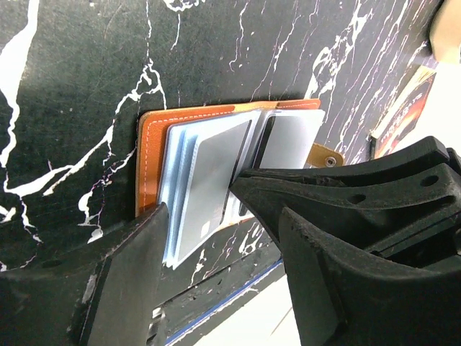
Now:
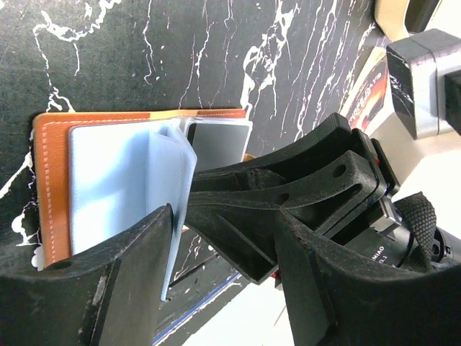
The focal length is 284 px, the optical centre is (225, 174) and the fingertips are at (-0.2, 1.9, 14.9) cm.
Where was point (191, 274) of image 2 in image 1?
[218, 275]
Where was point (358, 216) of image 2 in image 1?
[441, 232]
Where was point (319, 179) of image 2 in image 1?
[403, 185]
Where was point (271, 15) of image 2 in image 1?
[348, 17]
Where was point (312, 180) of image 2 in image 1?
[395, 186]
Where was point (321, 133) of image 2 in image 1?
[412, 153]
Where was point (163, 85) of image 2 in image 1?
[243, 74]
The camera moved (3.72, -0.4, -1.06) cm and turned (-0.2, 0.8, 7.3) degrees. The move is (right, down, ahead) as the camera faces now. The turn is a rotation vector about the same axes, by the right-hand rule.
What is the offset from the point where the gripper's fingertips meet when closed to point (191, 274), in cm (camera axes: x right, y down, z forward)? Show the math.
Same point in image 1: (218, 275)
Lens distortion: small
With the camera's turn undone = (218, 275) rotated by (0.2, -0.8, -7.3) degrees = (227, 274)
Shift in x = 227 − 191 = 36 px
Pixels from centre = 227 − 225 = 2 px
Depth = (focal length × move right − pixels from centre × move ahead) ÷ shift = (284 × 3.72 − 2 × (-1.06)) ÷ 36 = (1056.48 − (-2.12)) ÷ 36 = 1058.6 ÷ 36 = 29.4 cm
Right of the camera = (x − centre x) × depth ÷ focal length = (191 − 225) × 29.4 ÷ 284 = -3.5 cm
Down from the camera = (y − centre y) × depth ÷ focal length = (274 − 174) × 29.4 ÷ 284 = 10.4 cm
Offset = (right, down, depth) − fingertips = (-3.5, 10.4, 29.4) − (-0.2, 1.9, 14.9) = (-3.3, 8.5, 14.5) cm
If I closed now, would that point be between the fingertips? no
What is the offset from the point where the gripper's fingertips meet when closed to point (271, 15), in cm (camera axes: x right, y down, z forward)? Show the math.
Same point in image 1: (348, 17)
Lens distortion: small
With the camera's turn undone = (348, 17) rotated by (0.2, -0.8, -7.3) degrees = (323, 2)
Shift in x = 323 − 271 = 52 px
Pixels from centre = 323 − 225 = 98 px
Depth = (focal length × move right − pixels from centre × move ahead) ÷ shift = (284 × 3.72 − 98 × (-1.06)) ÷ 52 = (1056.48 − (-103.88)) ÷ 52 = 1160.36 ÷ 52 = 22.3 cm
Right of the camera ≈ 3.7 cm
Down from the camera ≈ -12.7 cm
Offset = (right, down, depth) − fingertips = (3.7, -12.7, 22.3) − (-0.2, 1.9, 14.9) = (3.9, -14.6, 7.4) cm
If I closed now, would that point be between the fingertips? no
